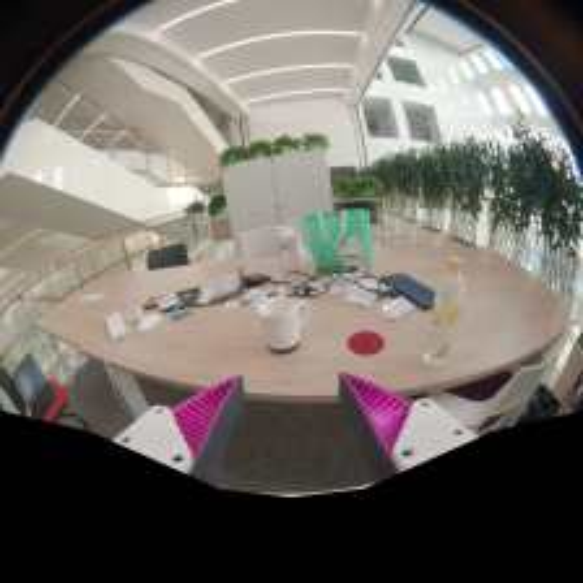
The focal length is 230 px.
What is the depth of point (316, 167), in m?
2.880
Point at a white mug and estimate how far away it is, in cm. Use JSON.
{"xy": [279, 324], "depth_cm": 46.7}
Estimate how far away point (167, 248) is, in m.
1.844
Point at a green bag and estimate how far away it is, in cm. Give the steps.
Location: (337, 243)
Edges: (310, 244), (372, 238)
Size in the image = sqrt((372 - 310)^2 + (244 - 238)^2) = 62 px
Real size: about 26.1 cm
Depth = focal length * real size / size in the image = 230 * 26.1 / 62 = 96.8 cm
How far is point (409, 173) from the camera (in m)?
3.479
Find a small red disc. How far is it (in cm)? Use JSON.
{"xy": [365, 342], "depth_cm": 49.7}
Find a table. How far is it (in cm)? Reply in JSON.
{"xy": [157, 360], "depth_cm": 51.6}
